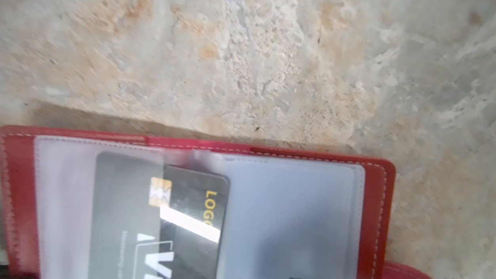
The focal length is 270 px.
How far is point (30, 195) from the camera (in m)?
0.11
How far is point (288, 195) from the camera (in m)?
0.11
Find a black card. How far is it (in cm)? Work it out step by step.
Location: (158, 217)
Endpoints: (89, 254), (215, 271)
Span in pixels = √((215 - 89)² + (271 - 254)²) = 127 px
Actual span ≈ 5.6 cm
Distance = focal length × actual span / span in pixels = 270 × 5.6 / 127 = 11.9 cm
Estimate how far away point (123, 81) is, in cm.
11.6
